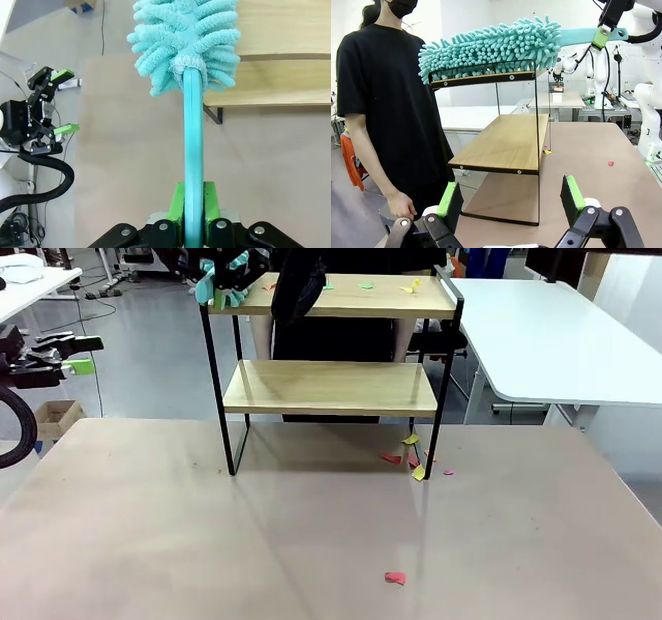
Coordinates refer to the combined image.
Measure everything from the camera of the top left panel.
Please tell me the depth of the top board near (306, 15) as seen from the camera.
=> About 0.19 metres from the camera.
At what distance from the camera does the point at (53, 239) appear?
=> Approximately 1.71 metres.
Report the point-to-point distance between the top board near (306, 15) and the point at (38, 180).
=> Roughly 2.09 metres in a straight line.
